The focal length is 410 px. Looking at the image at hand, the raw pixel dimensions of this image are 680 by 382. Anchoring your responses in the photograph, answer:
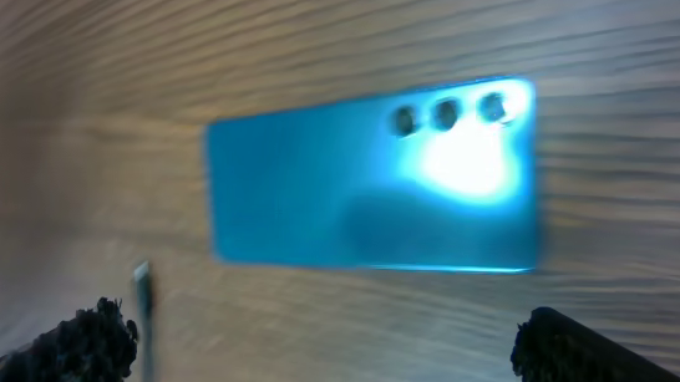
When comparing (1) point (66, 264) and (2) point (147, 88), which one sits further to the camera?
(1) point (66, 264)

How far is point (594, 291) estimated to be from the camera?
15.1cm

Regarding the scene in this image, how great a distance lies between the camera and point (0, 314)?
0.335 m

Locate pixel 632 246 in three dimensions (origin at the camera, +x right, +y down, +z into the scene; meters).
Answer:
(0.104, 0.020, 0.145)

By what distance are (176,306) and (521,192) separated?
203 mm

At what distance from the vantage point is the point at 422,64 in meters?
0.168

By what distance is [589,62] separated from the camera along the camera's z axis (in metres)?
0.143

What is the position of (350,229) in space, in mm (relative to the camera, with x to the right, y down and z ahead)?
(5, 17, 183)

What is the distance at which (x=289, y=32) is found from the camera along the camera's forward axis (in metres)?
0.192

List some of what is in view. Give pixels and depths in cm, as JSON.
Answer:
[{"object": "phone", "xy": [373, 187], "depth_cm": 17.6}]

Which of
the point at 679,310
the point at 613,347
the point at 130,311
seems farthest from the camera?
the point at 130,311

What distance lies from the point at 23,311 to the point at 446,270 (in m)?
0.340

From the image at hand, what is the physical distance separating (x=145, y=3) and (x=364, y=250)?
0.191m

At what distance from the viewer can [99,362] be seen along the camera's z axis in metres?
0.082

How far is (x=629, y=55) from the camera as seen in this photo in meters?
0.138

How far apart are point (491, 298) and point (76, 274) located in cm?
27.6

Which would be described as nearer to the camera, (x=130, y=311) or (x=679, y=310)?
(x=679, y=310)

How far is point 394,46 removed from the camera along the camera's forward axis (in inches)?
6.76
